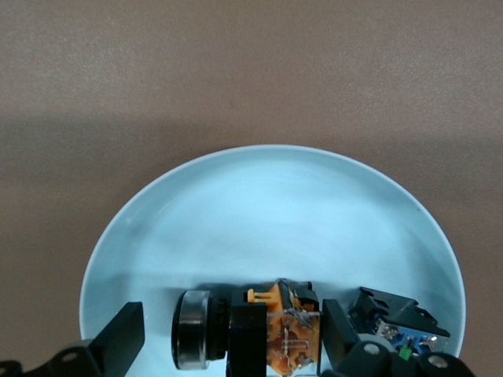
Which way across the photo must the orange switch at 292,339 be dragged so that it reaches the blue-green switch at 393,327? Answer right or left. right
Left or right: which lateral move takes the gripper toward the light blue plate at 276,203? right
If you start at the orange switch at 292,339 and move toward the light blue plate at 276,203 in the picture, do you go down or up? up
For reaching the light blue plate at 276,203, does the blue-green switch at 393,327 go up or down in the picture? up
